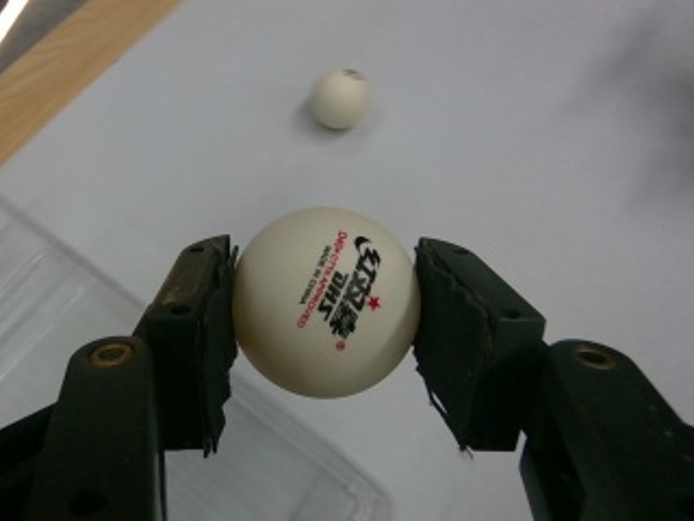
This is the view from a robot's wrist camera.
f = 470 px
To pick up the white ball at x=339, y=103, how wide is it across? Probably around 0.039 meters.
